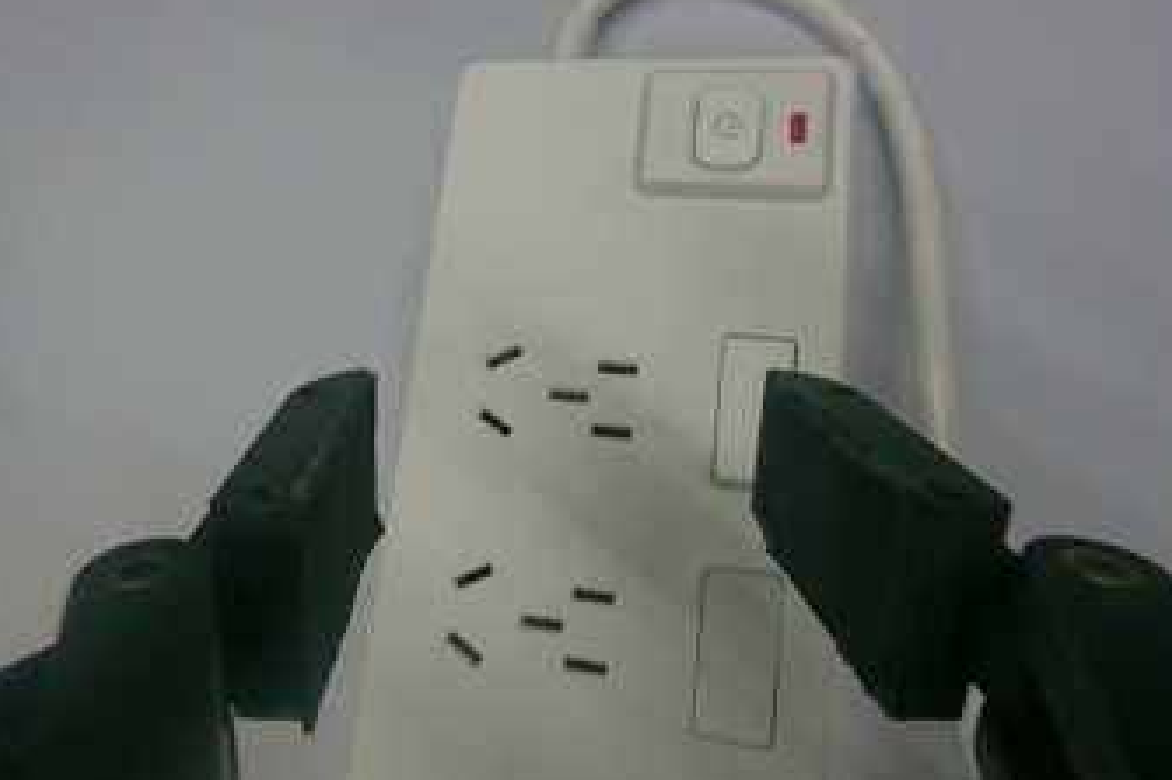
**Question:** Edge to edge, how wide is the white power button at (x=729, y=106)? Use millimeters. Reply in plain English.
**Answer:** A gripper closing on the white power button at (x=729, y=106) needs an opening of about 13 millimeters.

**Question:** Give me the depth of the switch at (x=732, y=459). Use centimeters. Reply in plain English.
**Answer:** The switch at (x=732, y=459) has a depth from the camera of 13.9 centimeters.

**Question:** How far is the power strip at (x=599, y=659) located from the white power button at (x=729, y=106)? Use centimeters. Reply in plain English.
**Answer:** distance from the power strip at (x=599, y=659) to the white power button at (x=729, y=106) is roughly 11.2 centimeters

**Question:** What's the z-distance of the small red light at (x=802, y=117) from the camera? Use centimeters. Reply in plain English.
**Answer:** In this image, the depth of the small red light at (x=802, y=117) is roughly 15.2 centimeters.

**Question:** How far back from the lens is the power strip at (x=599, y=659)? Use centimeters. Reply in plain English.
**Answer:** The distance between the lens and the power strip at (x=599, y=659) is 13.6 centimeters.

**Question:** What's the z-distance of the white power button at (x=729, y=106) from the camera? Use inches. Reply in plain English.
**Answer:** The z-distance from the camera to the white power button at (x=729, y=106) is 6.1 inches.

